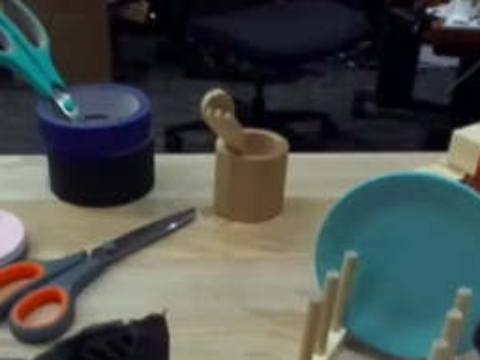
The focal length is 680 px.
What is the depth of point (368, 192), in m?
0.387
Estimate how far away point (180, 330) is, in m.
0.450
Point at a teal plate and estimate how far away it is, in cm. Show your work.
Location: (426, 233)
Edges: (369, 180), (469, 348)
Span in pixels = √((469 - 369)² + (348 - 180)²) = 196 px
Actual span ≈ 11.7 cm
Distance from the camera = focal length × actual span / span in pixels = 680 × 11.7 / 196 = 40.6 cm
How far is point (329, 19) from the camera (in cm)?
220.1
